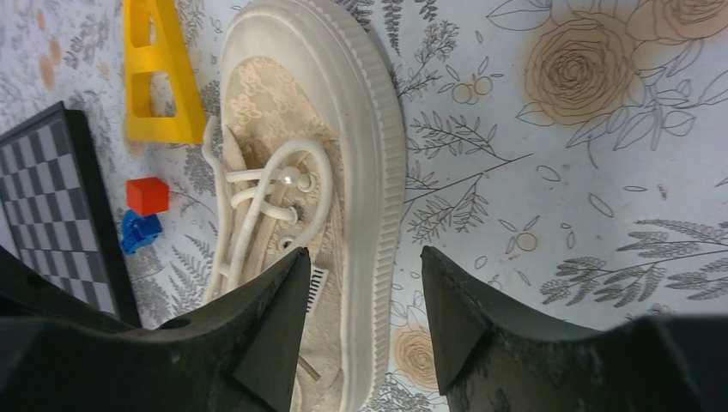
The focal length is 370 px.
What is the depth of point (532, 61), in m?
0.159
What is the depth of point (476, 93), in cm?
17.4
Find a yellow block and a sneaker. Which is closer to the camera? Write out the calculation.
Yellow block: at (150, 57), depth ~ 28.1 cm
Sneaker: at (309, 171), depth ~ 17.5 cm
Depths: 17.5 < 28.1
Closer: sneaker
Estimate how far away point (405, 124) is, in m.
0.197
